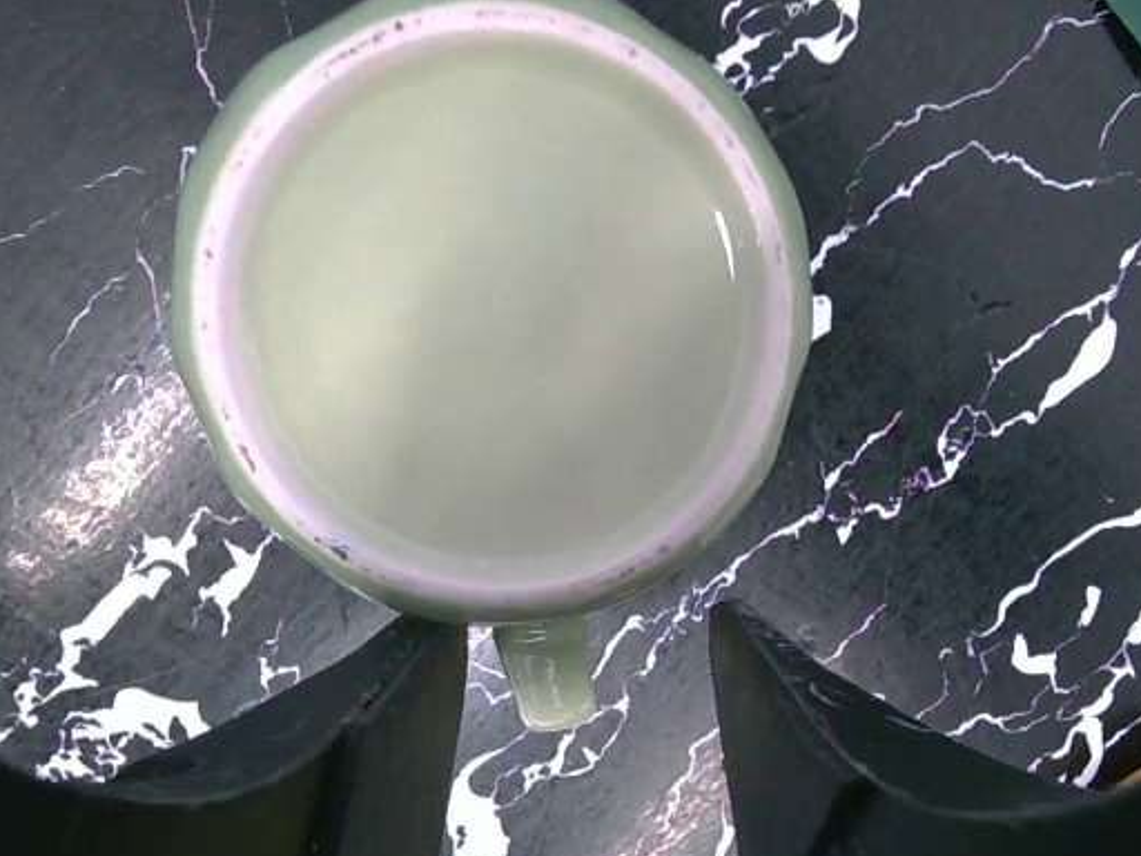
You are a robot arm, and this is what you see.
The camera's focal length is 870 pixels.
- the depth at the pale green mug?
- 96 millimetres
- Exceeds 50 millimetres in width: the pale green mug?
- Yes
